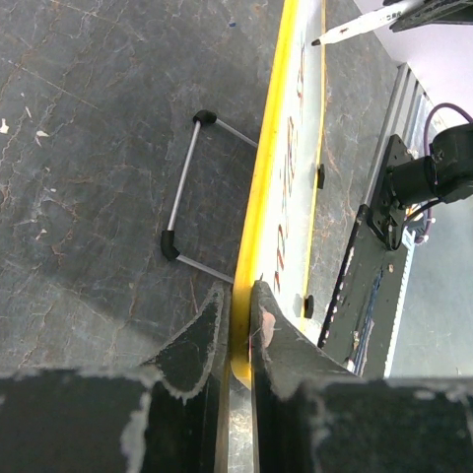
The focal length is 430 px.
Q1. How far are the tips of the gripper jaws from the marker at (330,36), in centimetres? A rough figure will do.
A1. 18 centimetres from the fingertips.

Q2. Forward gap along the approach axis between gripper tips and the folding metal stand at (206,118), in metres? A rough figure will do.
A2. 0.27 metres more.

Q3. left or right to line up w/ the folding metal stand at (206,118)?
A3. Left, that's it.

